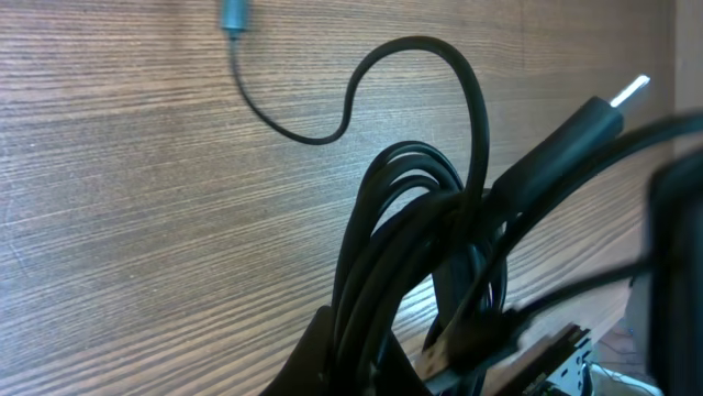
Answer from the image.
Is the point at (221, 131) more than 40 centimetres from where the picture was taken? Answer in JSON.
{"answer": false}

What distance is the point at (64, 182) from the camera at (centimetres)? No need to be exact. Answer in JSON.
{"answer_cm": 18}

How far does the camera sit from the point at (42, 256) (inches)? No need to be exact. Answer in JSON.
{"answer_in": 7}

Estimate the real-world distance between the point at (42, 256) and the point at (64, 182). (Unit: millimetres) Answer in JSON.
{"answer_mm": 39}

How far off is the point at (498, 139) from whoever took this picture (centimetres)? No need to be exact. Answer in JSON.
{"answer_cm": 37}

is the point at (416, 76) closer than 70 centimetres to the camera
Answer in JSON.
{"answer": true}

